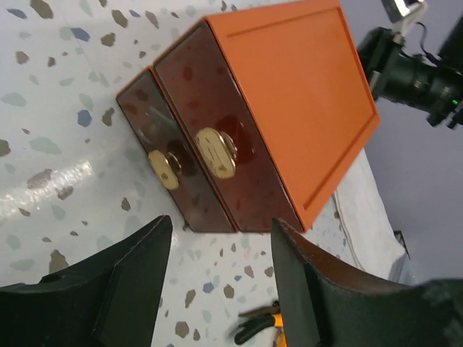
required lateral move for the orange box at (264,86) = right
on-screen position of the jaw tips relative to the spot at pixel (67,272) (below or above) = above
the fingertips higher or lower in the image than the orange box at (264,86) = lower
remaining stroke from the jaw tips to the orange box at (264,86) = 10.3 cm
